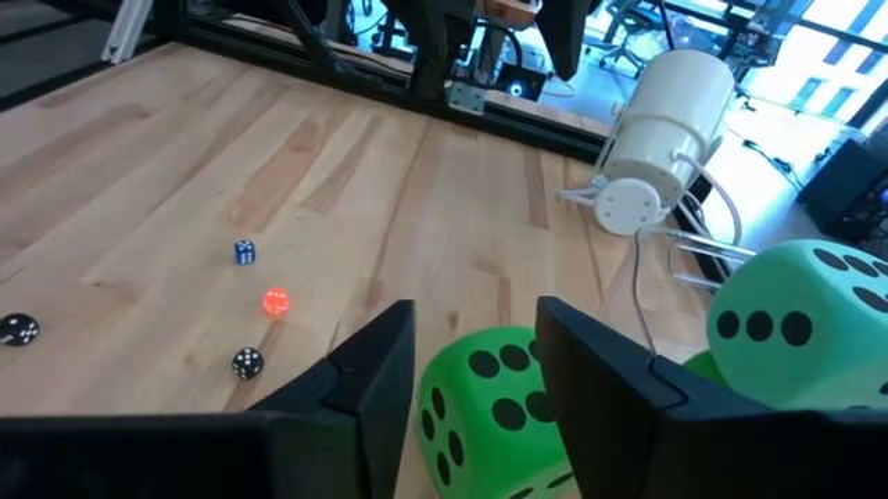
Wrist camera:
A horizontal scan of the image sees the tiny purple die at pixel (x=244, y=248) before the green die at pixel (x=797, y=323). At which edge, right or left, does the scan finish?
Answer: right
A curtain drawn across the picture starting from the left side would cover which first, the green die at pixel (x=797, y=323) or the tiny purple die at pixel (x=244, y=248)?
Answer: the tiny purple die
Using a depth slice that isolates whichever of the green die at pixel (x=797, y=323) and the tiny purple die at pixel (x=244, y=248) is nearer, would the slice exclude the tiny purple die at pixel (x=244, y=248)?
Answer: yes
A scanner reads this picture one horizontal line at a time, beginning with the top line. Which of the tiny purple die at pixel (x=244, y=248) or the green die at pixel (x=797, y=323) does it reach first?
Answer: the tiny purple die
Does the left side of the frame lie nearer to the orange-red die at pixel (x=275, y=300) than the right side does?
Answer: yes
